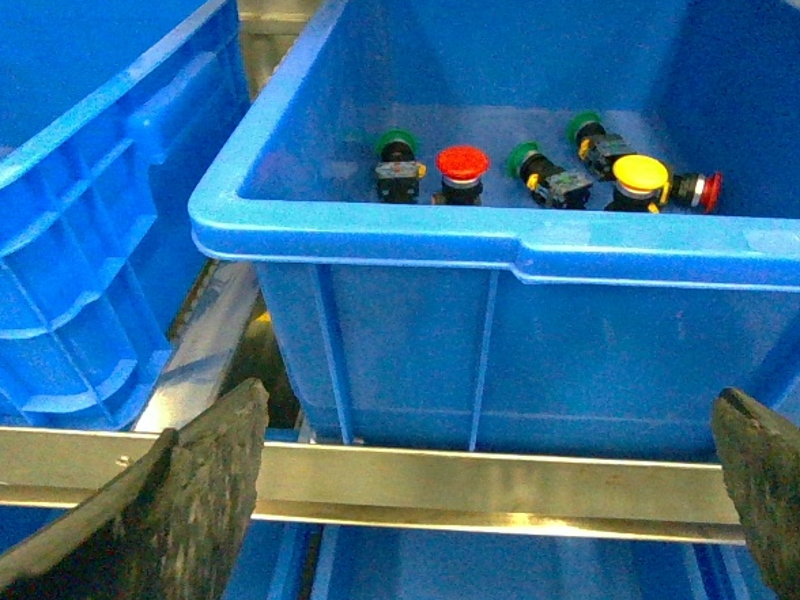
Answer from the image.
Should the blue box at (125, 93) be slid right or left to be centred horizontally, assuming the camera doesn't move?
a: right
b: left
a
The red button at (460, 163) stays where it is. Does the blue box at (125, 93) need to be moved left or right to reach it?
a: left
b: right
b
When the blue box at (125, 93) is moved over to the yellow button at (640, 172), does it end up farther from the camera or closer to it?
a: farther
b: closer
a
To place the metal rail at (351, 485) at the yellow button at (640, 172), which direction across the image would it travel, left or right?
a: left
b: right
b
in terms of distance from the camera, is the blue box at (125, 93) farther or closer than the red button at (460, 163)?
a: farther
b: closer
b
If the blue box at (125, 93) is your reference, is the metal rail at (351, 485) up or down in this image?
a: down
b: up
a
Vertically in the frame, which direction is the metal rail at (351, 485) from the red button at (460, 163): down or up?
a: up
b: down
b
